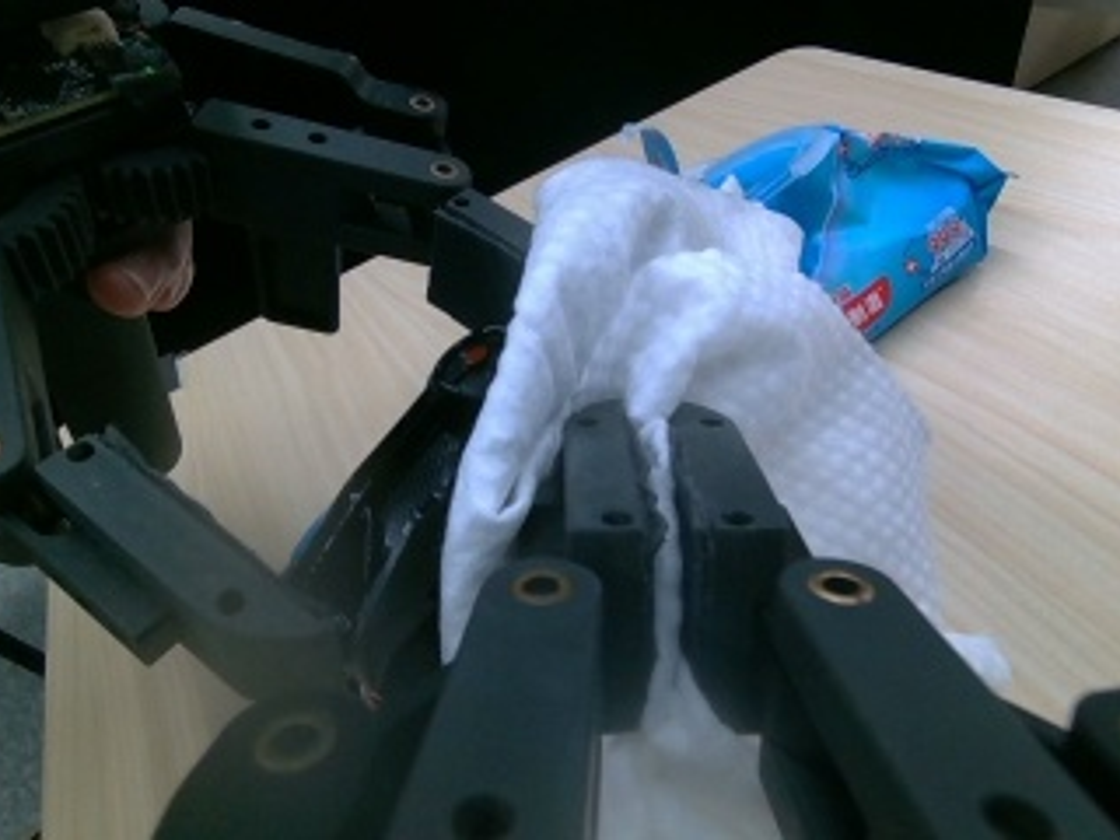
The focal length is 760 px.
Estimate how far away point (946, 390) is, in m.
0.30
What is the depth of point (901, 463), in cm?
13.0
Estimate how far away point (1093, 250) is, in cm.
33.7
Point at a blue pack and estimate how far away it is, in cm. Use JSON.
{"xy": [890, 197], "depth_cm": 32.8}
